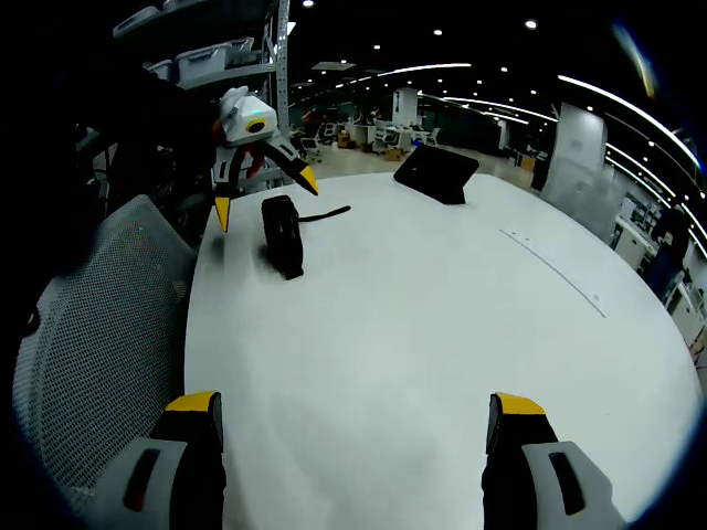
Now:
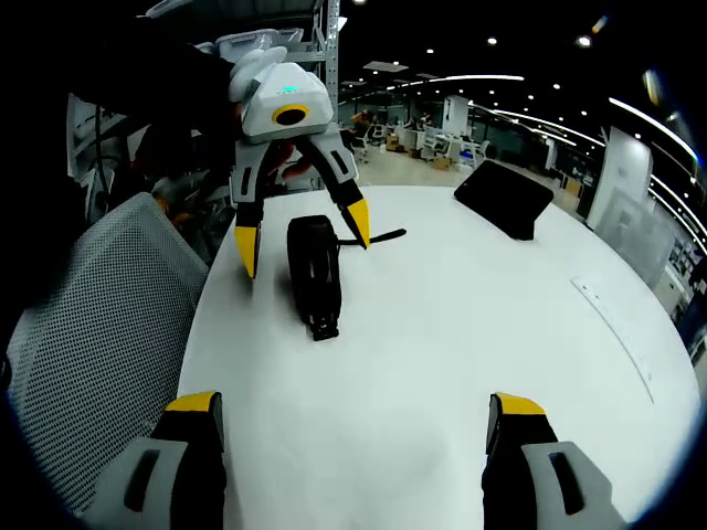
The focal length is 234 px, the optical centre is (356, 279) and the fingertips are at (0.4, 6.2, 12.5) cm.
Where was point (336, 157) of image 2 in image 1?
[285, 149]
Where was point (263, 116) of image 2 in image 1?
[241, 127]
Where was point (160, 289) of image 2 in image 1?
[160, 270]
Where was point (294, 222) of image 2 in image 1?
[265, 201]
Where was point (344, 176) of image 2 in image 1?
[292, 156]
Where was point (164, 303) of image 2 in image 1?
[164, 280]
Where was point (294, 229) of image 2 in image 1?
[266, 206]
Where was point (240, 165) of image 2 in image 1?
[218, 160]
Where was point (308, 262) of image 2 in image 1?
[277, 223]
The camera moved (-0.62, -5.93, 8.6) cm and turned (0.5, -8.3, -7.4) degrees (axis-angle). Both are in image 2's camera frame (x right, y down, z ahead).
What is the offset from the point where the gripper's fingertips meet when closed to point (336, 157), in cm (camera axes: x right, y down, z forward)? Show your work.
Same point in image 1: (285, 149)
Lens distortion: too large to triangulate
Estimated depth ≈ 19.4 cm
Right of the camera ≈ -1.8 cm
Down from the camera ≈ -11.2 cm
Offset = (right, down, depth) − fingertips = (-1.8, -11.2, 19.4) − (0.4, 6.2, 12.5) = (-2.2, -17.4, 6.9) cm
Is that point where the fingertips would close? no
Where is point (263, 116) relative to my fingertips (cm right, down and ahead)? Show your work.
Same point in image 1: (241, 127)
Lens distortion: too large to triangulate
Estimated depth ≈ 13.2 cm
Right of the camera ≈ -6.8 cm
Down from the camera ≈ -12.0 cm
Offset = (right, down, depth) − fingertips = (-6.8, -12.0, 13.2) − (0.4, 6.2, 12.5) = (-7.2, -18.2, 0.7) cm
Is that point where the fingertips would close? no
